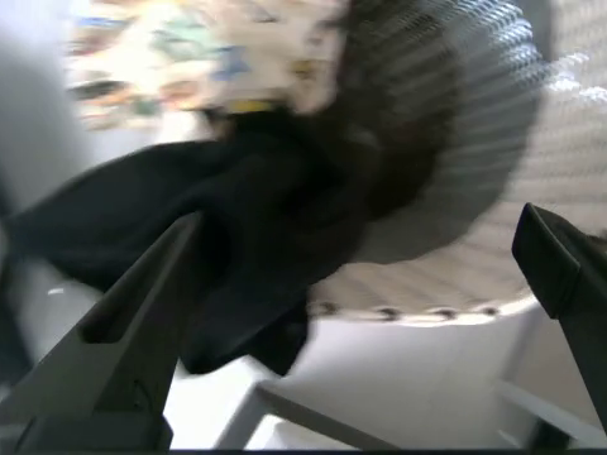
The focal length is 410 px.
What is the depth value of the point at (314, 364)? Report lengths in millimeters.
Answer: roughly 809 millimetres
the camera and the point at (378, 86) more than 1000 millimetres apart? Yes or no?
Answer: no
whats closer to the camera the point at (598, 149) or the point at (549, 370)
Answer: the point at (598, 149)
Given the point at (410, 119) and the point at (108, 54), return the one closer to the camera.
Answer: the point at (108, 54)
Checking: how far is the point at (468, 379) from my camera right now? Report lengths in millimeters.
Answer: roughly 984 millimetres
